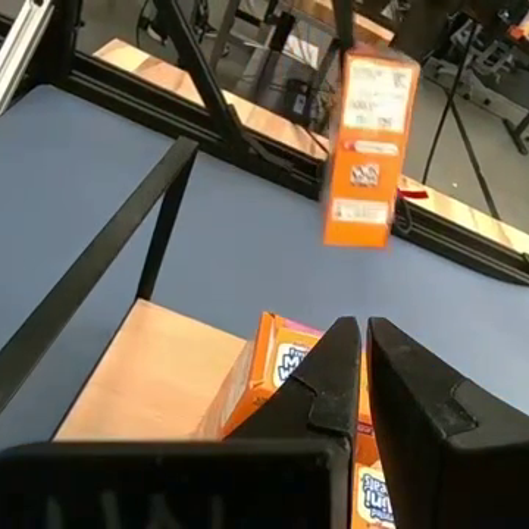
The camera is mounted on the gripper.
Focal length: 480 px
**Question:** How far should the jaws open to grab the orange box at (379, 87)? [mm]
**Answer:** About 42mm.

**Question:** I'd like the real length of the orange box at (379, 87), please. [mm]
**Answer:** I'd put the orange box at (379, 87) at 116mm.

